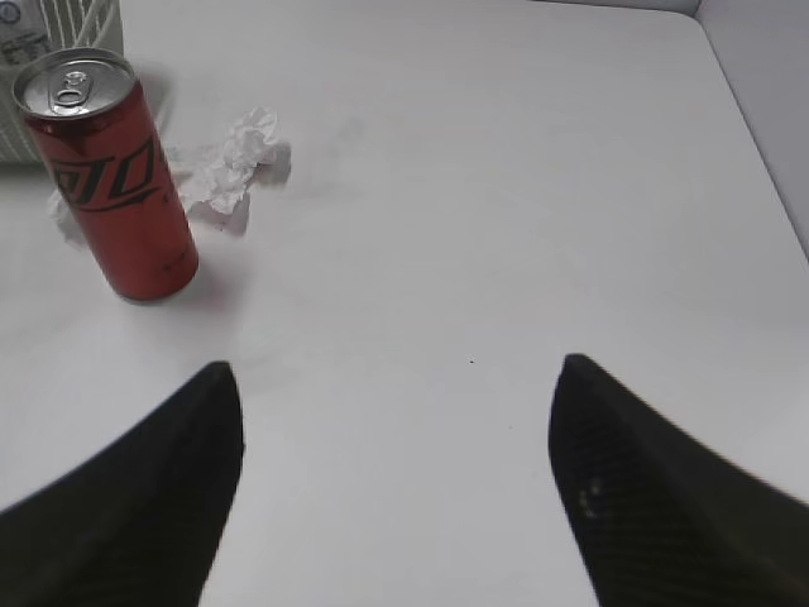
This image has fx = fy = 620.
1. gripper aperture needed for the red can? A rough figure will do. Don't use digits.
five centimetres
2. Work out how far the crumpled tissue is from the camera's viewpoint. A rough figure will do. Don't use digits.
forty-five centimetres
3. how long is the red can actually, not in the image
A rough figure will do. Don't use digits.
fourteen centimetres
